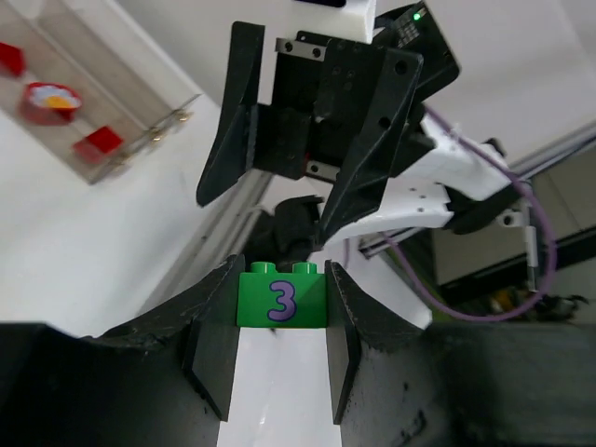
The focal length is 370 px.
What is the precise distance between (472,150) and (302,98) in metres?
0.28

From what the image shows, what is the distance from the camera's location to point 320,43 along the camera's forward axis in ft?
0.77

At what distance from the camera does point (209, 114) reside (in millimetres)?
718

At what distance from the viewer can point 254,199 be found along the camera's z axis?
2.326 feet

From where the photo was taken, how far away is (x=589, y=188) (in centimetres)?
318.7

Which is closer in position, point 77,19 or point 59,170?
point 59,170

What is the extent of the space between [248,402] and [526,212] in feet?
2.67

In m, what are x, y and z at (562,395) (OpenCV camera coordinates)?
(0.025, 0.016, 0.034)

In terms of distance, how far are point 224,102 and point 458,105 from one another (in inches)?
23.61

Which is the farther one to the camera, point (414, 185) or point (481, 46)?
point (481, 46)

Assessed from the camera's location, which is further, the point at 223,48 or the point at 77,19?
the point at 223,48

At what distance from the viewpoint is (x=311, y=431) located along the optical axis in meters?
0.03

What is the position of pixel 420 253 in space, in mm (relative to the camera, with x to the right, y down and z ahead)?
(1289, 282, 3847)

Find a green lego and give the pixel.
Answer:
[279, 300]

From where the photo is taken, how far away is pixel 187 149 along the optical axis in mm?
628

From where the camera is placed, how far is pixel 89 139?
0.47 m

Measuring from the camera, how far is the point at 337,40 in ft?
0.74

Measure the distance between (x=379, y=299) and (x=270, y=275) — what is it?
78.4cm
